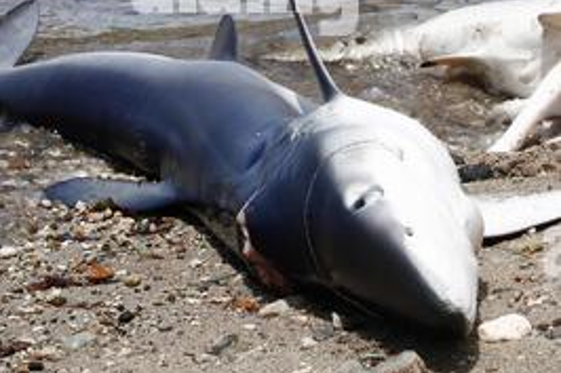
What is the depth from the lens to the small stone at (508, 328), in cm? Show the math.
Edges: (478, 330), (532, 326)
Actual span across the line of sight ≈ 10.9 cm
Span in pixels = sqrt((532 - 478)^2 + (330 - 326)^2) = 54 px
Focal length ≈ 2140 px
Distance from the camera = focal length * actual span / span in pixels = 2140 * 10.9 / 54 = 432.0 cm
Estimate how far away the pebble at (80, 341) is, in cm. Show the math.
Edges: (63, 345), (96, 336)
Actual span across the line of sight ≈ 7.3 cm
Span in pixels = sqrt((96 - 63)^2 + (345 - 336)^2) = 34 px
Distance from the camera = focal length * actual span / span in pixels = 2140 * 7.3 / 34 = 459.5 cm
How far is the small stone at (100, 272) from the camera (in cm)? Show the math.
Edges: (82, 272), (114, 272)
Actual span across the line of sight ≈ 7.7 cm
Span in pixels = 114 - 82 = 32 px
Distance from the camera = focal length * actual span / span in pixels = 2140 * 7.7 / 32 = 514.9 cm
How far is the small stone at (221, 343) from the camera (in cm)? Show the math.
Edges: (209, 354), (237, 334)
Actual span across the line of sight ≈ 7.3 cm
Span in pixels = sqrt((237 - 209)^2 + (354 - 334)^2) = 34 px
Distance from the camera = focal length * actual span / span in pixels = 2140 * 7.3 / 34 = 459.5 cm
